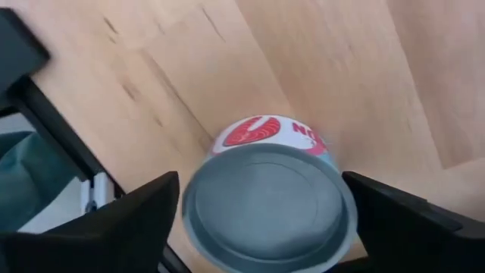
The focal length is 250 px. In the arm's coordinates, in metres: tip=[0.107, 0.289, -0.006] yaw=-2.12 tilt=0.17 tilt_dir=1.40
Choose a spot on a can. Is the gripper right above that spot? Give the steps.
Can: pixel (270, 211)
Spot straight below the gripper: (264, 180)
Gap right in the image ≈ 0.003 m
Gap up in the image ≈ -0.004 m
Image right, in the arm's axes = (cos(yaw), sin(yaw)) = (cos(-2.12), sin(-2.12)) = (-0.522, -0.853)
Image up, in the arm's axes = (-sin(yaw), cos(yaw)) = (0.853, -0.522)
Move = gap right × image right + gap up × image up = 0.003 × (-0.522, -0.853) + (-0.004) × (0.853, -0.522) = (-0.005, 0.000) m
New position = tip + move = (0.107, 0.289) + (-0.005, 0.000) = (0.102, 0.289) m
Distance to move = √((-0.005)² + 0.000²) = 0.005 m
Lined up (within 0.02 m)? 0.005 < 0.02, so yes
